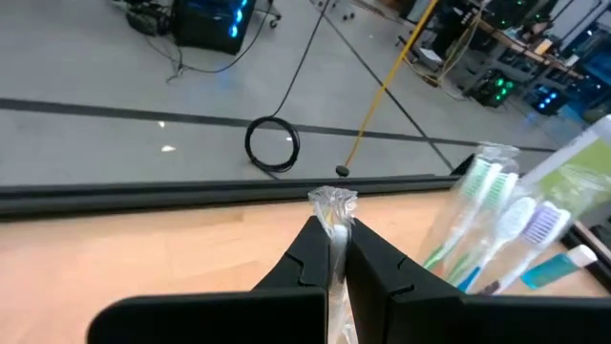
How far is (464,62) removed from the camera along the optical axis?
4.43m

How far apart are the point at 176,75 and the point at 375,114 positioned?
1592 millimetres

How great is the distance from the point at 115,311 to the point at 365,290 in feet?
0.18

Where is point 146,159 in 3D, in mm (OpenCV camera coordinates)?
(-708, -69, 1351)

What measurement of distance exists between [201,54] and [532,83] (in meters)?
5.09

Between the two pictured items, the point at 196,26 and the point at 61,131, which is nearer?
the point at 61,131

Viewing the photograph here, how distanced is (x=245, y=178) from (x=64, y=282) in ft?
4.36

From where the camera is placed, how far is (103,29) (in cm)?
184.4

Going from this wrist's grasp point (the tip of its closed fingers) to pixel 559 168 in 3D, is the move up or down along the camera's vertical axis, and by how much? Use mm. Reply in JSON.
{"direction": "up", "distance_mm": 29}

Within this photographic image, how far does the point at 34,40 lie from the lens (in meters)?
1.54

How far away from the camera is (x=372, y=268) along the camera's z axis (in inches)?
2.70

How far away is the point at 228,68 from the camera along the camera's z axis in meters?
2.15

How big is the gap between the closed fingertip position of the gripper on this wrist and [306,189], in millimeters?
248

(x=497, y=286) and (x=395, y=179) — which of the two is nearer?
(x=497, y=286)

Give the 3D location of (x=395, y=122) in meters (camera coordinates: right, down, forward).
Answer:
(0.769, -0.456, 2.712)

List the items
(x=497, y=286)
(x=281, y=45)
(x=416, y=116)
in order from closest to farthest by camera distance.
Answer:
1. (x=497, y=286)
2. (x=281, y=45)
3. (x=416, y=116)

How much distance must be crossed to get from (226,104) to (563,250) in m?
1.71

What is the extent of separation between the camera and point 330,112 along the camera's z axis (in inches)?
92.46

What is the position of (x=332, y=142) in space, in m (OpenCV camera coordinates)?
(0.165, -0.213, 2.066)

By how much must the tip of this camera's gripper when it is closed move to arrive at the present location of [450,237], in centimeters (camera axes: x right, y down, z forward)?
(9.1, 2.6, 11.1)

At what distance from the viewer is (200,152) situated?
1514 mm

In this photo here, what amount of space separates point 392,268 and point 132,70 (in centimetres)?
200.9

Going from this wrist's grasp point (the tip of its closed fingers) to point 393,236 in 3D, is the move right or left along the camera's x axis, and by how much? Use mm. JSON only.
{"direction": "right", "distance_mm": 99}

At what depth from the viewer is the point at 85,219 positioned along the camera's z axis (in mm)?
243

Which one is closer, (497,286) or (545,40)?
(497,286)

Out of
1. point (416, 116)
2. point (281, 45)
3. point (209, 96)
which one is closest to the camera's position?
point (209, 96)

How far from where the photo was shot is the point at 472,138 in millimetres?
3267
